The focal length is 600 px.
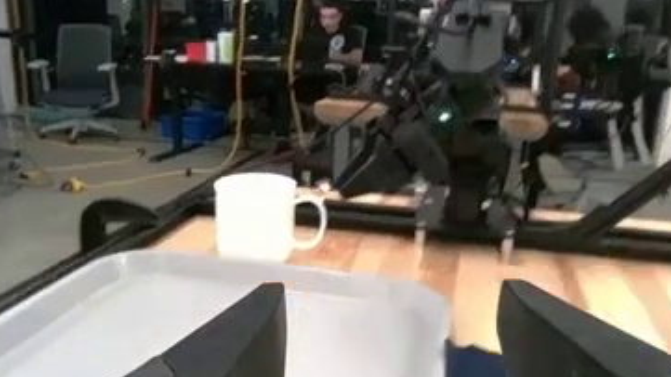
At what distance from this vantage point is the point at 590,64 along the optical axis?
6.759ft

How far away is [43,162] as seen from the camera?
440.5 cm

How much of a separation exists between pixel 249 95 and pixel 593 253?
4.12m

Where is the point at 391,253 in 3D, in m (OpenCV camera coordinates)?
(0.066, 0.077, 0.710)

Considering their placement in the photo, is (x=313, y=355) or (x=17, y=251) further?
(x=17, y=251)

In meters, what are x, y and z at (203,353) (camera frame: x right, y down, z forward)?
(-0.017, 0.021, 0.076)

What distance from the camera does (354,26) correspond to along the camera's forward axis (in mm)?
4242

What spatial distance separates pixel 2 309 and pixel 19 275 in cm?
245.9

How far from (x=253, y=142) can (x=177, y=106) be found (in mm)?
708

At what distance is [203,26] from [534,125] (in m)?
3.45

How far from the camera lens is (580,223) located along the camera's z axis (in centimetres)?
73.9

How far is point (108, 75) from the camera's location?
4968 millimetres

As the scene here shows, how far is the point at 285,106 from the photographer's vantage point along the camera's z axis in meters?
4.55

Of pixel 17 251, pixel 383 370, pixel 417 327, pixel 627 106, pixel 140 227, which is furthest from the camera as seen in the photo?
pixel 17 251

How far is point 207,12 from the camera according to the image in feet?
15.46

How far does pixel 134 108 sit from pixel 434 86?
484.5cm

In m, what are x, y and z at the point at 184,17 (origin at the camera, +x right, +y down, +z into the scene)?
(-1.178, -1.336, 4.761)

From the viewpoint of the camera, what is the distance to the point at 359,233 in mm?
780

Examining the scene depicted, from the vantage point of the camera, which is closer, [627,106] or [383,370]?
[383,370]

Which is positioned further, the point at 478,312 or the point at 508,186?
the point at 508,186

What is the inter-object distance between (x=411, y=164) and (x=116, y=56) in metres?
4.84

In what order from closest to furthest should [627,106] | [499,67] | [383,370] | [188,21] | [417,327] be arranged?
1. [383,370]
2. [417,327]
3. [499,67]
4. [627,106]
5. [188,21]

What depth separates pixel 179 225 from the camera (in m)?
0.77
